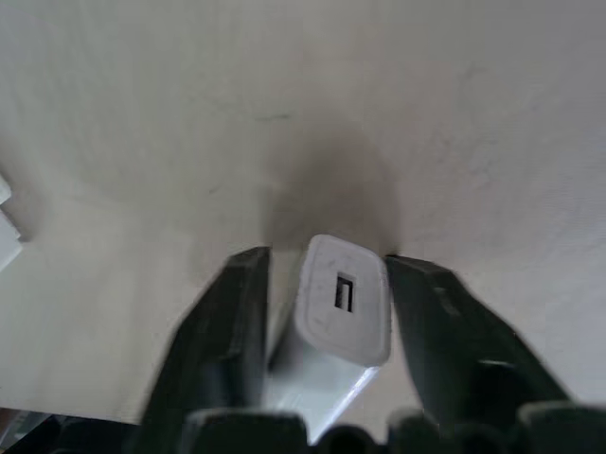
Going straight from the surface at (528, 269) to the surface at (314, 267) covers 2.5 inches.
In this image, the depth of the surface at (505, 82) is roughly 3.0 inches.
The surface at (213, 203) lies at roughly 4.1 inches from the camera.
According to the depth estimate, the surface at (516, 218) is 3.8 inches from the camera.
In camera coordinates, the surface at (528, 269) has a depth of 4.1 inches.
